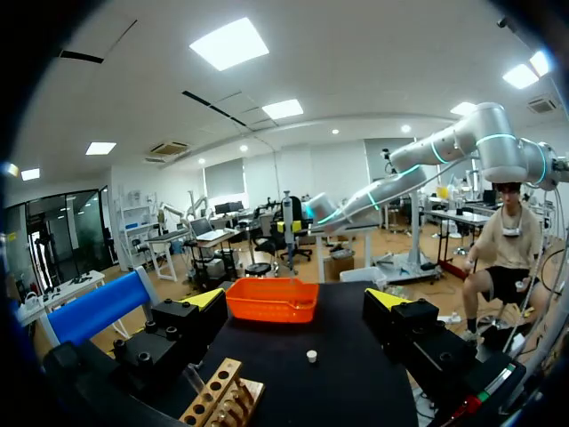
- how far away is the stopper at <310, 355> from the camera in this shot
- 347 millimetres
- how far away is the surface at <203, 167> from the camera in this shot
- 5497 millimetres
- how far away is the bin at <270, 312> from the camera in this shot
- 511 millimetres
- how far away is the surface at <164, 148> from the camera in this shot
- 3137 millimetres
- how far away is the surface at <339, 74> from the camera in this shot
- 1808 millimetres
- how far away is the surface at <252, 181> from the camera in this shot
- 5414 millimetres
